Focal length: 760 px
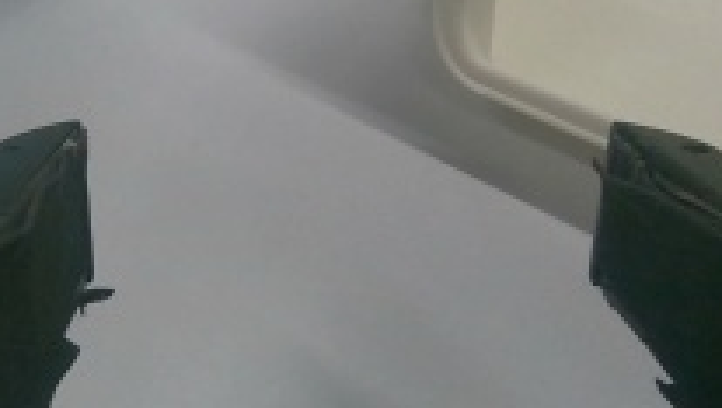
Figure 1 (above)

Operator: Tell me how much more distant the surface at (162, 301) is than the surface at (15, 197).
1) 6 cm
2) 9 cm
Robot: 2) 9 cm
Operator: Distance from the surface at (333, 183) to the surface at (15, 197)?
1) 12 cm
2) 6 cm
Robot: 1) 12 cm
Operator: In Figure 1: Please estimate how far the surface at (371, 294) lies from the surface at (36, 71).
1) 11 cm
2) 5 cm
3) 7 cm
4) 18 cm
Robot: 1) 11 cm
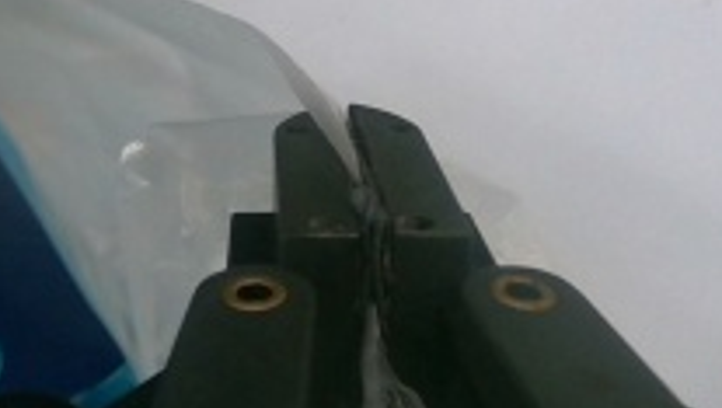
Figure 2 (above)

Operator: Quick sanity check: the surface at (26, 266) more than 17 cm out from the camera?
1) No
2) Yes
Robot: 1) No
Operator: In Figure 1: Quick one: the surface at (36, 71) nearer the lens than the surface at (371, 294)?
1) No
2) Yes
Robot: 1) No
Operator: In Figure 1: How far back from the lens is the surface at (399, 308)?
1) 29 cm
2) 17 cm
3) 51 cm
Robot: 2) 17 cm
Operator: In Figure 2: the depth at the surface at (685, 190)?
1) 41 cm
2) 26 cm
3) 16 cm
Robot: 2) 26 cm
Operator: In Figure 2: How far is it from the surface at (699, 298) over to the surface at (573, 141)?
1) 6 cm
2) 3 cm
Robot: 1) 6 cm
